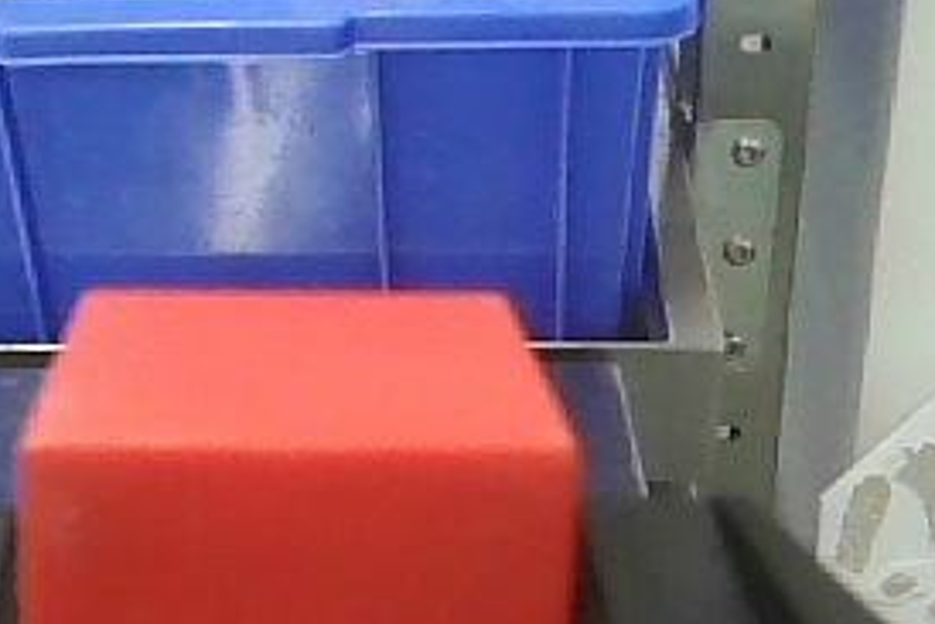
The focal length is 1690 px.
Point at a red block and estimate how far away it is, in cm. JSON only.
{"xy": [301, 499], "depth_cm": 9.5}
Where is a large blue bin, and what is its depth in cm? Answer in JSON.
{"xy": [377, 15], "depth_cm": 55.7}
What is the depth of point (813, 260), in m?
0.92
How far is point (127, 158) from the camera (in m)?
0.61
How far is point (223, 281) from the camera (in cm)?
63.8
